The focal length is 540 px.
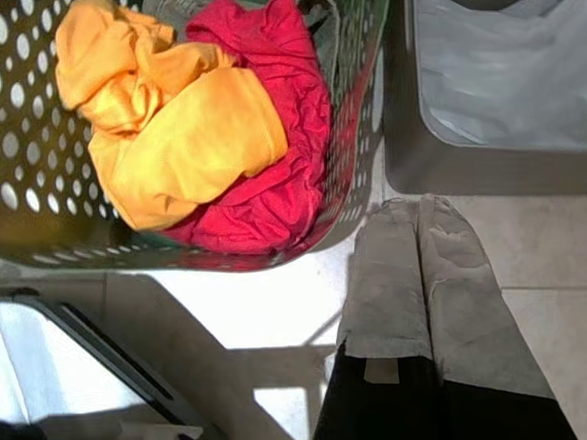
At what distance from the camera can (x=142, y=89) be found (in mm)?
506

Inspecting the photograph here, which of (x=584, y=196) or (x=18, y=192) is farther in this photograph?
(x=584, y=196)

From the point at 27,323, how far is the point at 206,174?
188 millimetres

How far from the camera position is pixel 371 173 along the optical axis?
0.641 meters

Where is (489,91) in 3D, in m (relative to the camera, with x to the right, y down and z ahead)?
(0.218, -0.145, 0.577)

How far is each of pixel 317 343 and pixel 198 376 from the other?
14.2cm

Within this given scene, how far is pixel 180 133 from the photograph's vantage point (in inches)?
20.08

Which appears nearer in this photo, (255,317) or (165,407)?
(165,407)

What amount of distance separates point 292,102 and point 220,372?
0.322 m

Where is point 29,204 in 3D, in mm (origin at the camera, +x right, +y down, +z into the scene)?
(-208, -12, 459)

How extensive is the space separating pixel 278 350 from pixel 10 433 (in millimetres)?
296

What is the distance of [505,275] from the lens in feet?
2.138

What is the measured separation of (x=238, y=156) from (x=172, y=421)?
235 millimetres

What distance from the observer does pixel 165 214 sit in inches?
20.87

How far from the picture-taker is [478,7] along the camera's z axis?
63.2cm

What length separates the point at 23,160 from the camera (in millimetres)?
457

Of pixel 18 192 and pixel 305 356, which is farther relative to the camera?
pixel 305 356

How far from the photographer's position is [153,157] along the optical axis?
511mm

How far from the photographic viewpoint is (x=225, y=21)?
57.5cm

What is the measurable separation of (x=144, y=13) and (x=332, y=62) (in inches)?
8.87

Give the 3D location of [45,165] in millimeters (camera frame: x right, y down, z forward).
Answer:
(-207, -46, 485)
